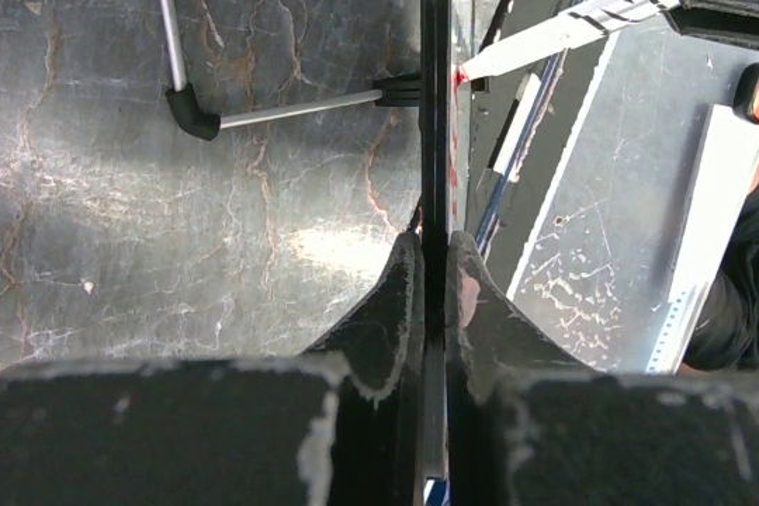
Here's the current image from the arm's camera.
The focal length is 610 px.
end effector tip to the marker @ <636, 0> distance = 77 mm.
